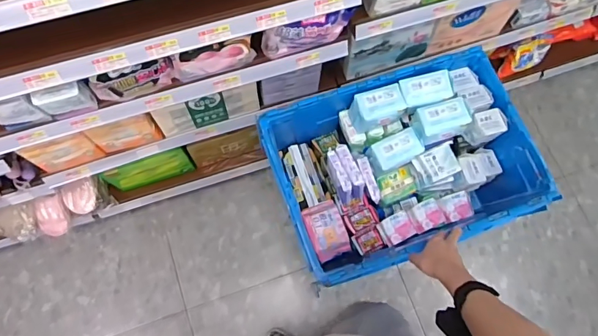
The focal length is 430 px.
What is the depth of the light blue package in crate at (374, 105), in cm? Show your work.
Opposite edges: (349, 117), (403, 97)
Physical size ≈ 13.8 cm
Size in the image = √((403 − 349)² + (117 − 97)²) = 58 px
Depth = focal length × physical size ÷ size in the image = 430 × 13.8 ÷ 58 = 102.3 cm
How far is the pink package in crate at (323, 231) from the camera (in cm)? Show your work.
Opposite edges: (316, 205), (336, 256)
Physical size ≈ 14.0 cm
Size in the image = √((336 − 316)² + (256 − 205)²) = 55 px
Depth = focal length × physical size ÷ size in the image = 430 × 14.0 ÷ 55 = 109.5 cm
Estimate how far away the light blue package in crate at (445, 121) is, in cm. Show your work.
Opposite edges: (414, 129), (470, 112)
Physical size ≈ 13.9 cm
Size in the image = √((470 − 414)² + (129 − 112)²) = 59 px
Depth = focal length × physical size ÷ size in the image = 430 × 13.9 ÷ 59 = 101.3 cm
